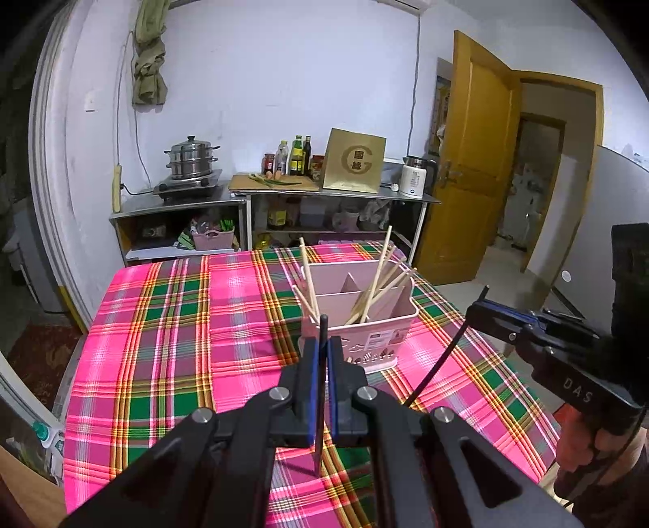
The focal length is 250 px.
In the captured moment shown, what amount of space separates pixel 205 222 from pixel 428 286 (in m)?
1.073

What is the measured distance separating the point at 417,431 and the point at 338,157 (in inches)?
48.61

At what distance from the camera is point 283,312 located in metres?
0.458

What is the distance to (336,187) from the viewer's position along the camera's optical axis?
4.004ft

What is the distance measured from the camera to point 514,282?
7.030 feet

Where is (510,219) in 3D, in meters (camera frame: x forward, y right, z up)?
(2.864, 2.847, 0.891)

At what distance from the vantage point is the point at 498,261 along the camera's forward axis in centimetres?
255.0

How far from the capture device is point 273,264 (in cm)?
59.9

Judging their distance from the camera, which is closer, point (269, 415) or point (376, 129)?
point (269, 415)

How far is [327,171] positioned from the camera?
3.831 ft

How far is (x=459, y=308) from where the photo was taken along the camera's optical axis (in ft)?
5.499

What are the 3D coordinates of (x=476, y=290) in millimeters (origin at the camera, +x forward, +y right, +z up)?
(1915, 1390, -99)

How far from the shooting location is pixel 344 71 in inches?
46.59

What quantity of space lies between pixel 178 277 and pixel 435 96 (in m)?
2.009

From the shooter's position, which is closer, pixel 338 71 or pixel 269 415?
pixel 269 415

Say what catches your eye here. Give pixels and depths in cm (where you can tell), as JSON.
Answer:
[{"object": "black chopstick", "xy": [321, 390]}, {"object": "open wooden door", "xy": [475, 163], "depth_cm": 135.0}, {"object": "steamer pot", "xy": [191, 159], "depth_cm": 102.7}, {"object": "kettle", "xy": [416, 177], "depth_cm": 124.0}, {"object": "pink divided utensil holder", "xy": [379, 333], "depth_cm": 31.4}, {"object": "table", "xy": [170, 325], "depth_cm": 38.8}]

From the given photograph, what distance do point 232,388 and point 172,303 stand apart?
0.790 ft

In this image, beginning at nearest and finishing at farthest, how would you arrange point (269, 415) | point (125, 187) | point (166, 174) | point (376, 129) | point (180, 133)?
point (269, 415)
point (125, 187)
point (180, 133)
point (166, 174)
point (376, 129)
